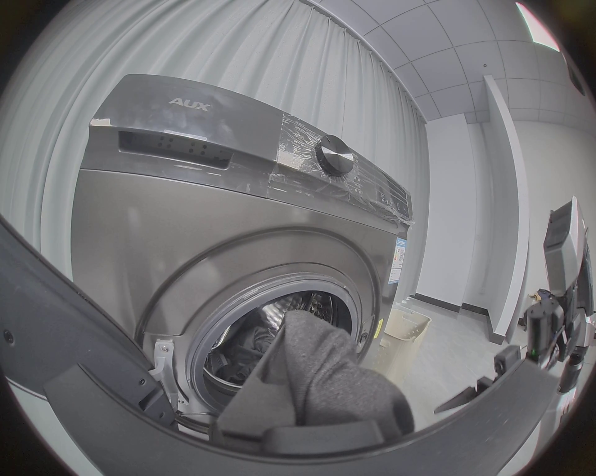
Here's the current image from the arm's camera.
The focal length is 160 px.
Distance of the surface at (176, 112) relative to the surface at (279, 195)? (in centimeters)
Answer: About 14.1 centimetres
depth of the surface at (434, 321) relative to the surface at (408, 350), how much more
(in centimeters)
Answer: About 74.3 centimetres
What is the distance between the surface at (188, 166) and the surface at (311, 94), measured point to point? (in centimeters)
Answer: About 101.5 centimetres
